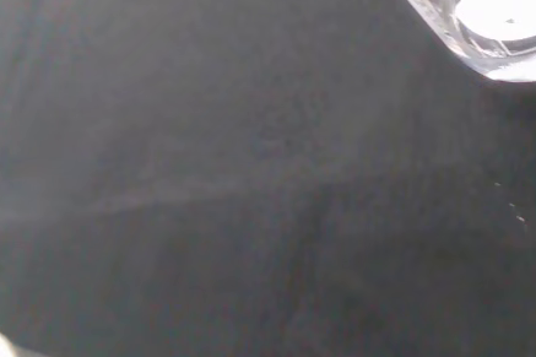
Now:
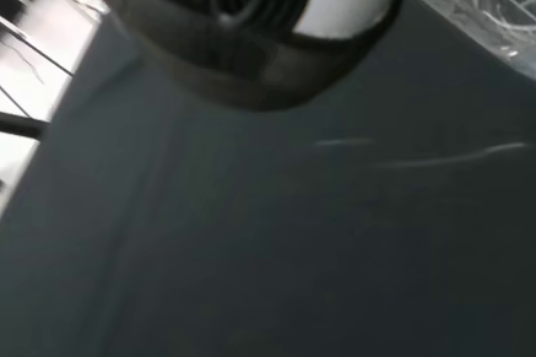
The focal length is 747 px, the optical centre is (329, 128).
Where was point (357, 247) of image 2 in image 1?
[255, 29]
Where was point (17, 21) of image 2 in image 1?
out of view
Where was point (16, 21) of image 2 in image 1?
out of view
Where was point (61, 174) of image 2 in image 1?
out of view
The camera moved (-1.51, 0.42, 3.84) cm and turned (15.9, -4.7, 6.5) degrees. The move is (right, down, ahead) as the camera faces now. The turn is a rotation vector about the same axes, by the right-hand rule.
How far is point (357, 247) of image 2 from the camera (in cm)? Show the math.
Same point in image 1: (255, 29)
Lens distortion: small
Without the rotation = (255, 29) rotated by (-15.9, 4.7, -6.5) degrees = (318, 243)
Disparity in x = 318 - 357 = -39 px
Pixels from centre = 318 - 329 = -11 px
Depth = (focal length * move right - pixels from centre * move ahead) / disparity = (747 * (-1.51) - (-11) * 3.84) / (-39) = (-1127.97 - (-42.24)) / (-39) = -1085.73 / (-39) = 27.8 cm
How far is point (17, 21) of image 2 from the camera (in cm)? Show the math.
Same point in image 1: out of view, so can't triangulate
Estimated depth ~ 452.5 cm
